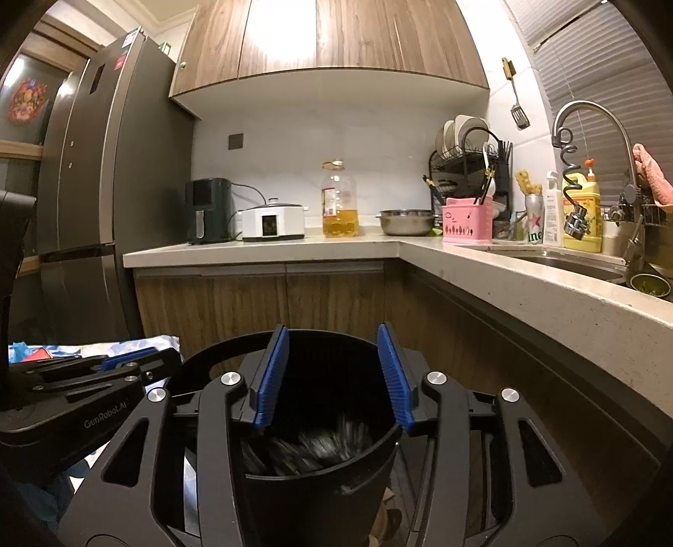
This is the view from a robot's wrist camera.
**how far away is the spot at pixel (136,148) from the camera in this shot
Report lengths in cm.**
approx. 72.8 cm

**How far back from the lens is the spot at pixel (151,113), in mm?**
approx. 757 mm

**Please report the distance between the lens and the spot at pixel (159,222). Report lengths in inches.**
approx. 37.9 in

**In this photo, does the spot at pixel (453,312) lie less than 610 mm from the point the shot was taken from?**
yes

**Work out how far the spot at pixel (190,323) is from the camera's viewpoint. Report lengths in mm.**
approx. 782 mm

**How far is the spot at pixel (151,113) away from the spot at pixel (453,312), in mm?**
approx. 1318 mm

